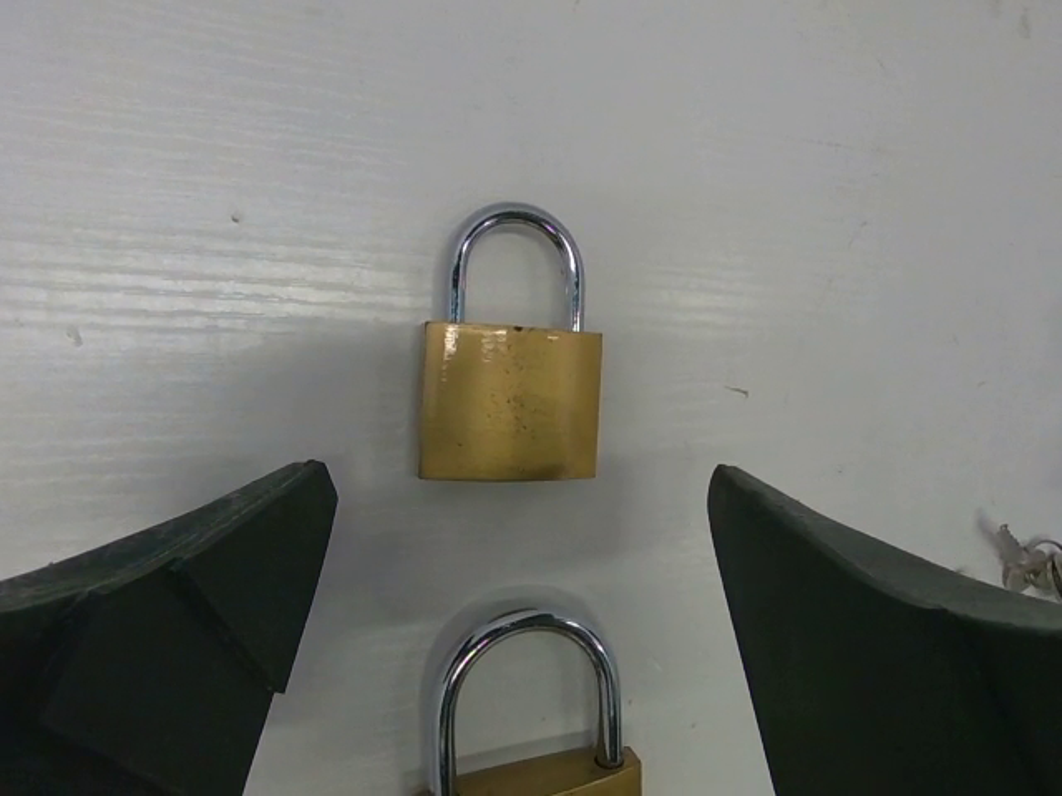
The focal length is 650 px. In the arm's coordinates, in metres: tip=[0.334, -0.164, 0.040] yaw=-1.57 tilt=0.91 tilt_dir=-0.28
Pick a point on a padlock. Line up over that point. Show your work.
Padlock: pixel (510, 398)
Where the gripper would land: (498, 465)
Offset right in the picture ≈ 0.003 m
Offset up in the picture ≈ 0.017 m
Picture right, in the arm's axes = (cos(yaw), sin(yaw)) = (cos(-1.57), sin(-1.57)) = (0.001, -1.000)
Picture up, in the arm's axes = (-sin(yaw), cos(yaw)) = (1.000, 0.001)
Move = offset right × picture right + offset up × picture up = 0.003 × (0.001, -1.000) + 0.017 × (1.000, 0.001) = (0.017, -0.003) m
Goal = tip + move = (0.334, -0.164) + (0.017, -0.003) = (0.351, -0.167) m
Length of the move = √(0.017² + (-0.003)²) = 0.017 m
Already lined up (within 0.02 m)? 0.017 < 0.02, so yes
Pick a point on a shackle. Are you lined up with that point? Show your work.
Shackle: pixel (506, 214)
Where the gripper would land: (498, 465)
Offset right in the picture ≈ 0.005 m
Offset up in the picture ≈ 0.066 m
Picture right, in the arm's axes = (cos(yaw), sin(yaw)) = (cos(-1.57), sin(-1.57)) = (0.001, -1.000)
Picture up, in the arm's axes = (-sin(yaw), cos(yaw)) = (1.000, 0.001)
Move = offset right × picture right + offset up × picture up = 0.005 × (0.001, -1.000) + 0.066 × (1.000, 0.001) = (0.066, -0.005) m
Goal = tip + move = (0.334, -0.164) + (0.066, -0.005) = (0.400, -0.169) m
Length of the move = √(0.066² + (-0.005)²) = 0.066 m
Lined up (within 0.02 m)? 0.066 ≥ 0.02, so no
